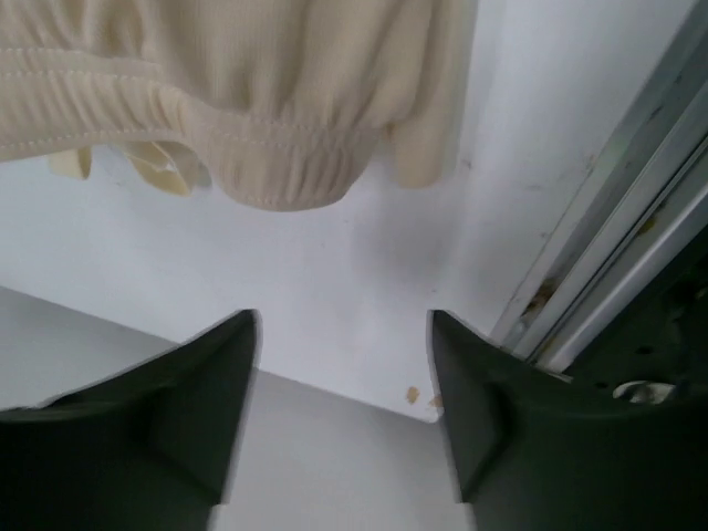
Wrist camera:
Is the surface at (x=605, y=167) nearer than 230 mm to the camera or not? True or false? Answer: true
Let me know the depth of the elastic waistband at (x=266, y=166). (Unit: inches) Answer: 4.7 in
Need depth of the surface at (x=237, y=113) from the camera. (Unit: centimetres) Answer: 11.1 cm
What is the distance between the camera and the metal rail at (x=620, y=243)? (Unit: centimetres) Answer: 16.0 cm
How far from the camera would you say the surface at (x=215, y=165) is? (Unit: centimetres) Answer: 12.3 cm
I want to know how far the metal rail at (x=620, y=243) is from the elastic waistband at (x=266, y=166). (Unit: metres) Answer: 0.131 m
